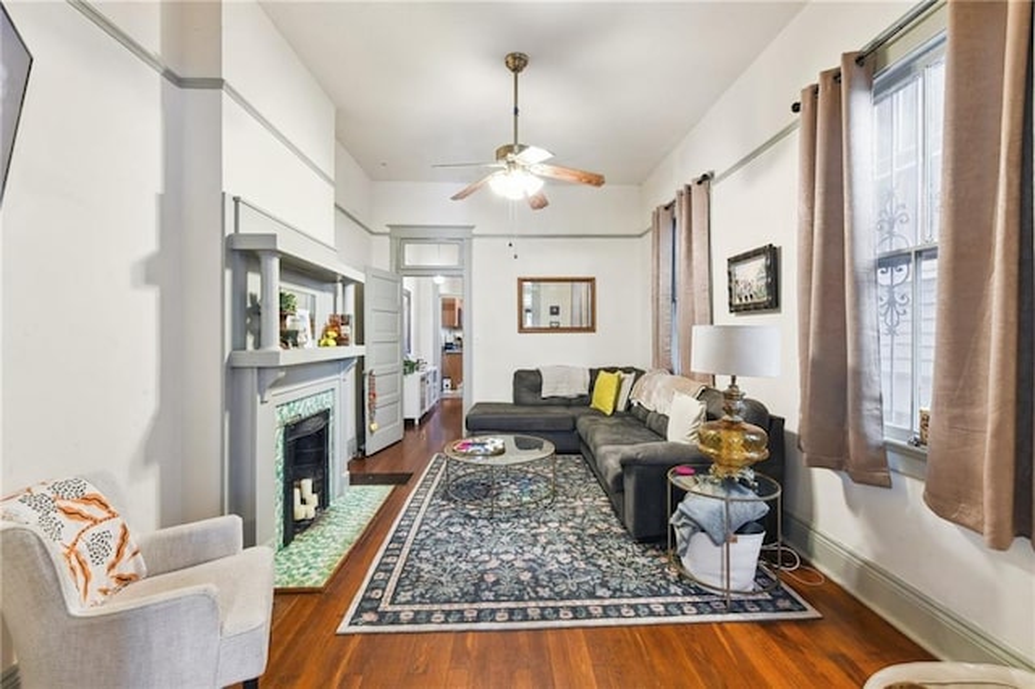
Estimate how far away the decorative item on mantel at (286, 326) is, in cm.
264.3
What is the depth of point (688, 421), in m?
3.043
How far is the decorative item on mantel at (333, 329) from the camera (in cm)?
326.8
